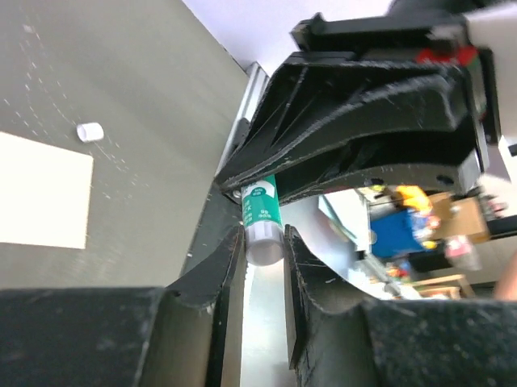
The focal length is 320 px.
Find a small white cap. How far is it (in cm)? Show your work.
Position in the image: (90, 132)
Edge pixels: (78, 134), (102, 130)
Apparent size = √((102 - 78)² + (134 - 130)²) = 24 px
Real size ≈ 2.8 cm
Depth = focal length × real size / apparent size = 320 × 2.8 / 24 = 37.3 cm
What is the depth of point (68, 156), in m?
0.362
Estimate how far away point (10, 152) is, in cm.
31.9
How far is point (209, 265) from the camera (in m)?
0.094
